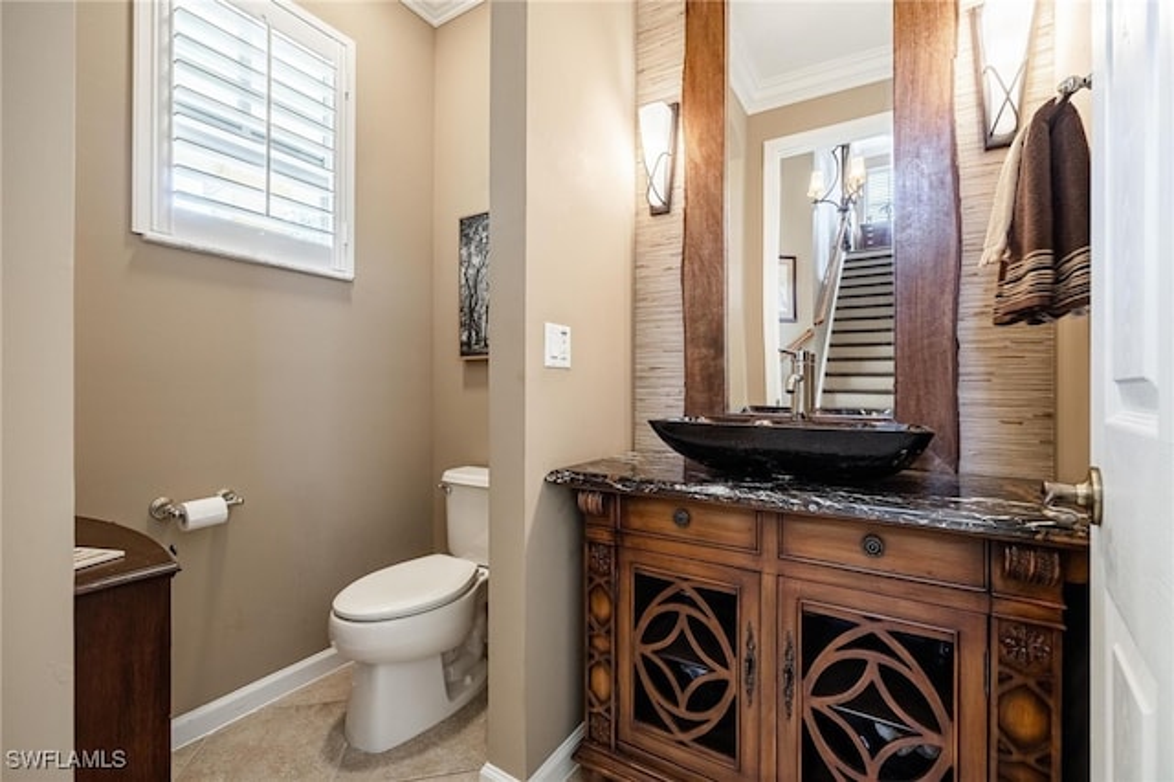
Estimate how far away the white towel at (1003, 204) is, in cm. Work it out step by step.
Opposite edges: (1021, 127), (990, 265)
True size ≈ 29.0 cm
Size in pixels = √((1021 - 990)² + (265 - 127)²) = 141 px
Focal length ≈ 530 px
Distance from the camera = focal length · true size / size in pixels = 530 · 29.0 / 141 = 109.0 cm
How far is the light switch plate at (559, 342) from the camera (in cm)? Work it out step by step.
Opposite edges: (557, 323), (557, 368)
True size ≈ 12.4 cm
Size in pixels = 368 - 323 = 45 px
Distance from the camera = focal length · true size / size in pixels = 530 · 12.4 / 45 = 146.0 cm
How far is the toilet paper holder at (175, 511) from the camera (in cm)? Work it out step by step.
Opposite edges: (148, 511), (244, 499)
True size ≈ 30.1 cm
Size in pixels = √((244 - 148)² + (511 - 499)²) = 97 px
Distance from the camera = focal length · true size / size in pixels = 530 · 30.1 / 97 = 164.5 cm
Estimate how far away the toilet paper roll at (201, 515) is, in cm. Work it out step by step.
Opposite edges: (181, 519), (229, 510)
True size ≈ 15.4 cm
Size in pixels = √((229 - 181)² + (519 - 510)²) = 49 px
Distance from the camera = focal length · true size / size in pixels = 530 · 15.4 / 49 = 166.6 cm
